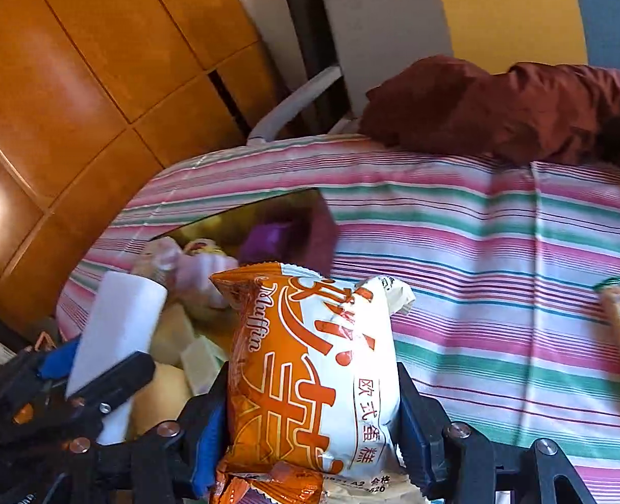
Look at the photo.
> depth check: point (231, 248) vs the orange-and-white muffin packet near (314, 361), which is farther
My answer is point (231, 248).
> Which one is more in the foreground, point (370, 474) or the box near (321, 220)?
Point (370, 474).
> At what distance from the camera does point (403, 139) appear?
Approximately 36.3 centimetres.
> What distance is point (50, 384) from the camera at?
Maybe 13.6 centimetres.
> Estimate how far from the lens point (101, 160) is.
Maybe 80.7 centimetres.
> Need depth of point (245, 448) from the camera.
Estimated at 7.4 centimetres.
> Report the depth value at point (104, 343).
I'd estimate 14.1 centimetres.
